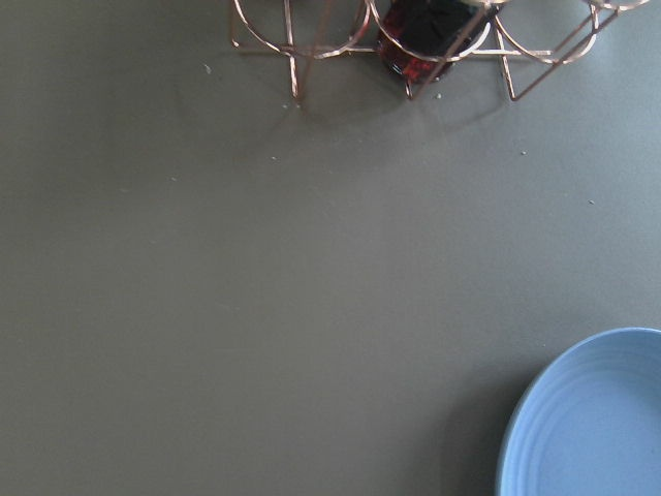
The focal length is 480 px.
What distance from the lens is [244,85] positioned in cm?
34.0

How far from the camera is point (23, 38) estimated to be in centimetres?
31.4

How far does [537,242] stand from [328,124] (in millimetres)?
181

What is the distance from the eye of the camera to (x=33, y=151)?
0.301 m

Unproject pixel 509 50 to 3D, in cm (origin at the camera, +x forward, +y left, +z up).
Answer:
(39.4, -14.7, 16.5)

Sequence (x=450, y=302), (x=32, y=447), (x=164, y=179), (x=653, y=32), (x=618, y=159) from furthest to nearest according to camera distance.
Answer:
(x=653, y=32)
(x=618, y=159)
(x=450, y=302)
(x=164, y=179)
(x=32, y=447)

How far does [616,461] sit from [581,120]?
0.264 metres

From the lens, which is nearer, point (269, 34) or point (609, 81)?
point (269, 34)

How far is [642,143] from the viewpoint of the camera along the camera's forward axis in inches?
16.01

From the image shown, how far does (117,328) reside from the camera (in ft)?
0.953

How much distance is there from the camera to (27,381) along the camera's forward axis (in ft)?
0.901

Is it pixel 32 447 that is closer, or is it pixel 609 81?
pixel 32 447

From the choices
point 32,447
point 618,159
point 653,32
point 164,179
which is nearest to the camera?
point 32,447

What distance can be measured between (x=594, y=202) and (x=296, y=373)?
27.1 cm

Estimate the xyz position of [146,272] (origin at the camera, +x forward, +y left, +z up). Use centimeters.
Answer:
(30.1, 11.6, -1.3)

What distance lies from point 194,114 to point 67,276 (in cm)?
13.3

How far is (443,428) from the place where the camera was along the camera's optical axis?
1.053 feet

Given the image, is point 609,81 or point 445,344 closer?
point 445,344

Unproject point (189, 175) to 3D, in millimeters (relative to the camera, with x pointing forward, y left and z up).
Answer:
(319, 94, 50)

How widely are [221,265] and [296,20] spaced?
19.4 cm

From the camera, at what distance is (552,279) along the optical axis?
14.23 inches

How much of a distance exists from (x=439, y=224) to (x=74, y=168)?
0.814 ft

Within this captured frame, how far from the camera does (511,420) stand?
0.987 ft
